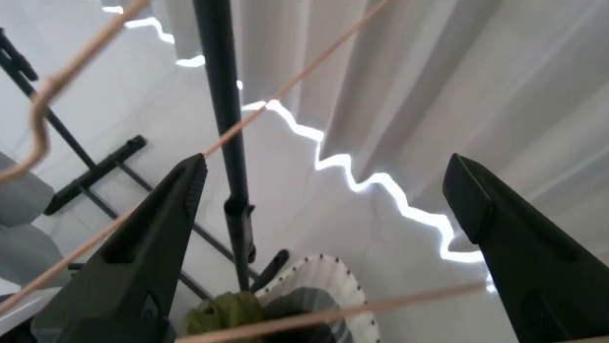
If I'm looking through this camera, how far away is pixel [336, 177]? around 4.1 ft
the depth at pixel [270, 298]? around 2.2 ft
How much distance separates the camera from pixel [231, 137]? around 1.0 ft
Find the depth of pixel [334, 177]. around 4.1 ft
